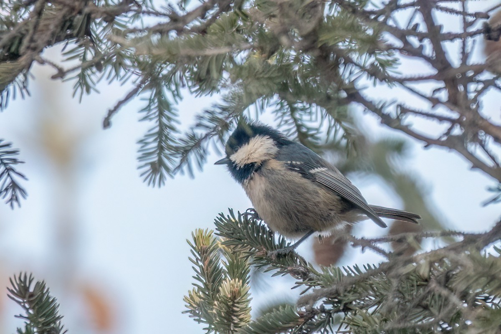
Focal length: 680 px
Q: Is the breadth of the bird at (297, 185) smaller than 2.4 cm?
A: no
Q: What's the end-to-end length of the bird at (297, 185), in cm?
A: roughly 10.2 cm
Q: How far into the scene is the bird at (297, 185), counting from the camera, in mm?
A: roughly 333 mm
